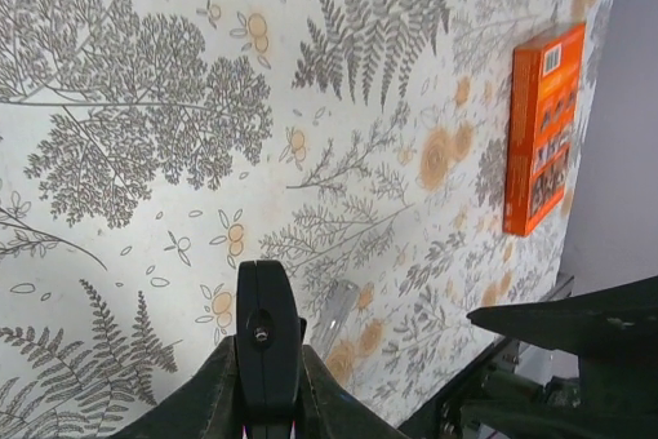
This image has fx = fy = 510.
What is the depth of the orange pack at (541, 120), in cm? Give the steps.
True size ≈ 17.9 cm
Endpoints: (532, 230), (550, 29)
Apparent size = √((550 − 532)² + (230 − 29)²) = 202 px
Distance from the camera = focal length × true size / apparent size = 510 × 17.9 / 202 = 45.2 cm
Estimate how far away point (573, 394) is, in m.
0.490
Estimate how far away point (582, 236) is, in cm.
71.0
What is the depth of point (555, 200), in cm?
52.6
